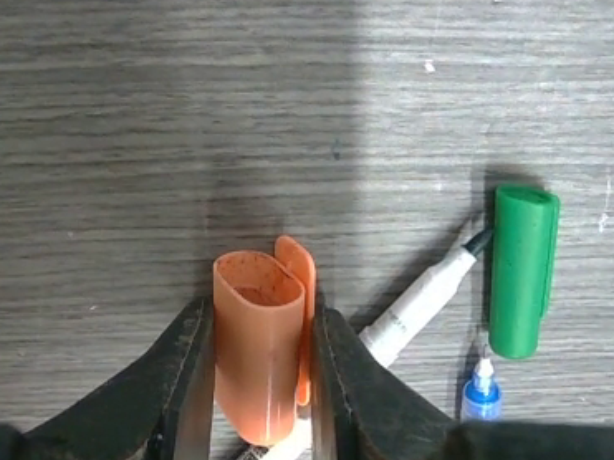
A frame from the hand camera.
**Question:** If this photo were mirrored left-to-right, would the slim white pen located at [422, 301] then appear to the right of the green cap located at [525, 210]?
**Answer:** yes

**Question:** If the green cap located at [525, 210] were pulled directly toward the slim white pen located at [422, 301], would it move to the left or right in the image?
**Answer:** left

